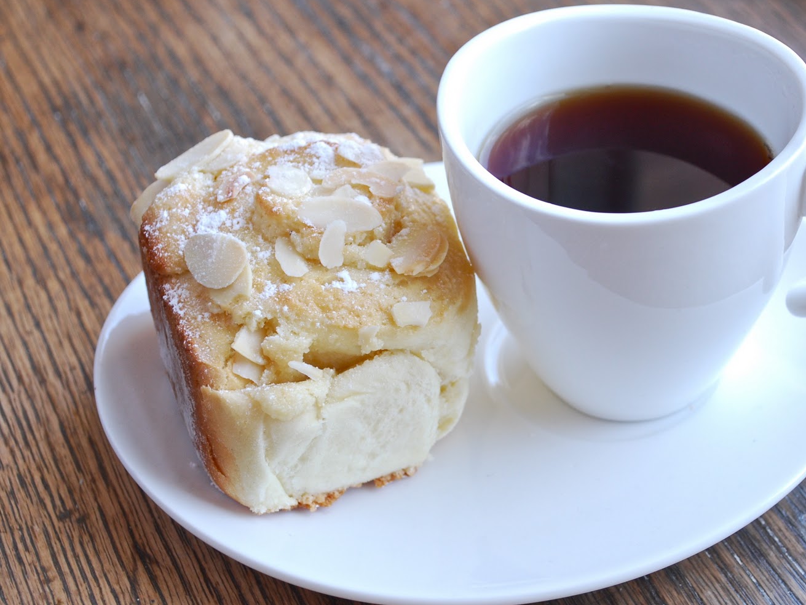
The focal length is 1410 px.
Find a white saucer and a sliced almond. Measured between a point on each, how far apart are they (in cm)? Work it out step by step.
White saucer: at (519, 466), depth ≈ 30.8 cm
Sliced almond: at (340, 211), depth ≈ 30.2 cm
Gap across the image ≈ 6.7 cm
Depth gap = 30.8 - 30.2 = 0.6 cm
Total distance = √(gap across the image² + depth gap²) = √(6.7² + 0.6²) = 6.7 cm
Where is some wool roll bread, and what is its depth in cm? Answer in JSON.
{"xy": [308, 311], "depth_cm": 28.9}
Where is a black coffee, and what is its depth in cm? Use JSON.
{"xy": [626, 149], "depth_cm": 32.1}
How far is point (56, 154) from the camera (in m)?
0.41
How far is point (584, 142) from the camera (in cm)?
32.3
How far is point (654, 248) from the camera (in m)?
0.27
